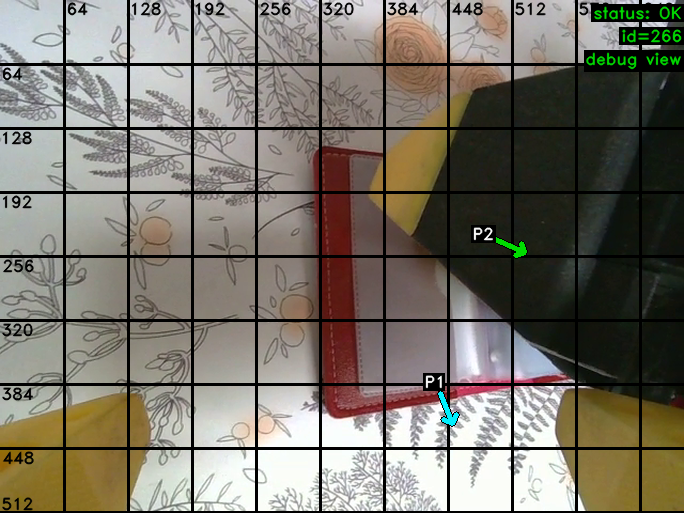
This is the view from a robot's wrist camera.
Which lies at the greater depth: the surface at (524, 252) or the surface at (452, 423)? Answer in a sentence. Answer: Depth comparison of the surface at (524, 252) and the surface at (452, 423): the farther is the surface at (452, 423).
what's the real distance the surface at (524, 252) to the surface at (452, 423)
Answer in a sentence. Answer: Between the surface at (524, 252) and the surface at (452, 423), the distance is 124 millimetres.
